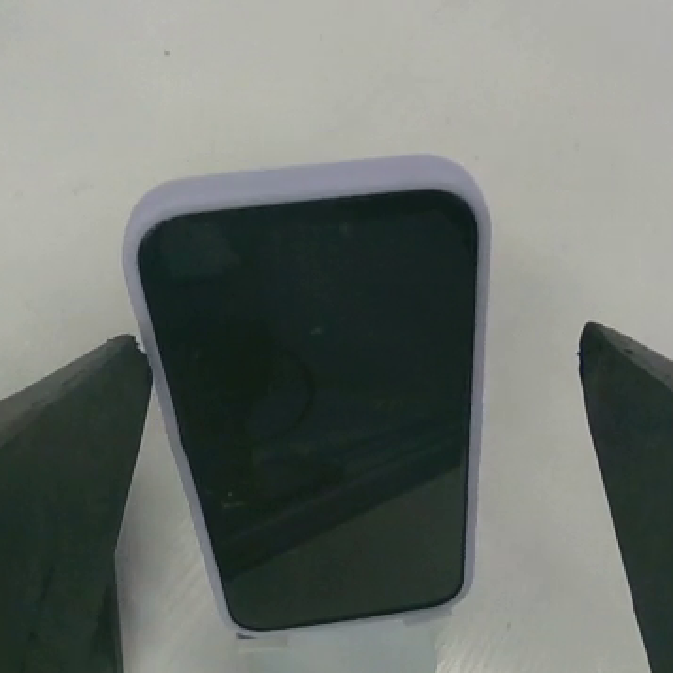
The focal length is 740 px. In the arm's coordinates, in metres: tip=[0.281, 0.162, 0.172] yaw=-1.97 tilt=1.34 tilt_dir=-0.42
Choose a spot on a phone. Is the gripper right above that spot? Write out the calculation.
Phone: pixel (308, 300)
Going straight down, the gripper lands at: (361, 374)
Error right in the image ≈ -0.011 m
Error up in the image ≈ 0.011 m
Image right, in the arm's axes = (cos(yaw), sin(yaw)) = (cos(-1.97), sin(-1.97)) = (-0.389, -0.921)
Image up, in the arm's axes = (-sin(yaw), cos(yaw)) = (0.921, -0.389)
Move = error right * image right + error up * image up = -0.011 * (-0.389, -0.921) + 0.011 * (0.921, -0.389) = (0.014, 0.006) m
Goal = tip + move = (0.281, 0.162) + (0.014, 0.006) = (0.295, 0.168) m
Distance to move = sqrt(0.014^2 + 0.006^2) = 0.015 m
Lined up (within 0.02 m)? 0.015 < 0.02, so yes
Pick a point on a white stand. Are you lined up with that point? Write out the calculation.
White stand: pixel (383, 658)
Going straight down, the gripper lands at: (361, 374)
Error right in the image ≈ 0.015 m
Error up in the image ≈ -0.062 m
Image right, in the arm's axes = (cos(yaw), sin(yaw)) = (cos(-1.97), sin(-1.97)) = (-0.389, -0.921)
Image up, in the arm's axes = (-sin(yaw), cos(yaw)) = (0.921, -0.389)
Move = error right * image right + error up * image up = 0.015 * (-0.389, -0.921) + (-0.062) * (0.921, -0.389) = (-0.063, 0.010) m
Goal = tip + move = (0.281, 0.162) + (-0.063, 0.010) = (0.218, 0.172) m
Distance to move = sqrt((-0.063)^2 + 0.010^2) = 0.064 m
Lined up (within 0.02 m)? 0.064 >= 0.02, so no
